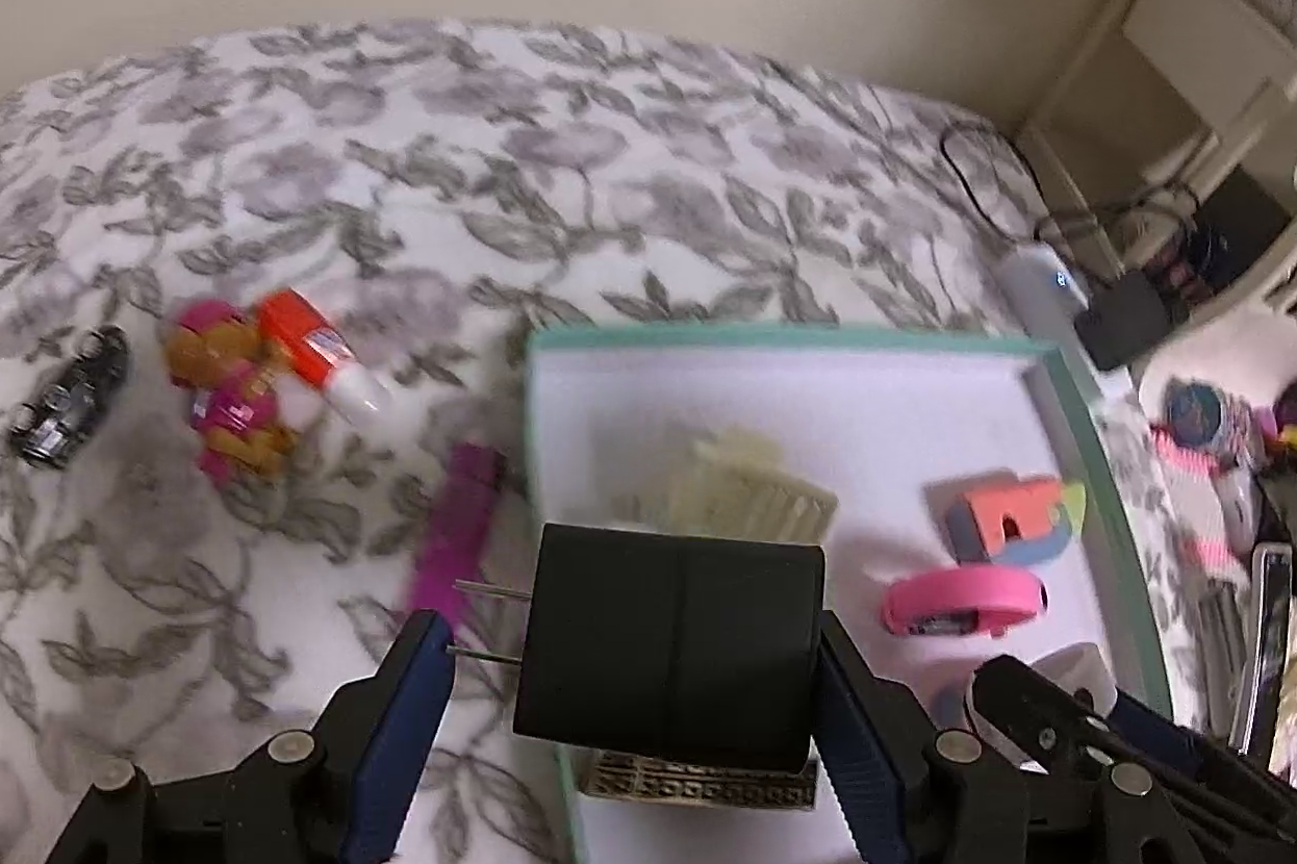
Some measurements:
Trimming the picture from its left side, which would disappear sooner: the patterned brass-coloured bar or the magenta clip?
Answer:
The magenta clip.
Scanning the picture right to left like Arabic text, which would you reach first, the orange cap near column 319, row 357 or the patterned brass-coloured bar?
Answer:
The patterned brass-coloured bar.
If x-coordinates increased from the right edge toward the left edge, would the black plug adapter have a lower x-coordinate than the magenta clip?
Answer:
Yes.
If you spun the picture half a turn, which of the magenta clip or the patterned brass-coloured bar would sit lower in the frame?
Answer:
The magenta clip.
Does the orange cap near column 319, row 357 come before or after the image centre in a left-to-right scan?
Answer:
Before.
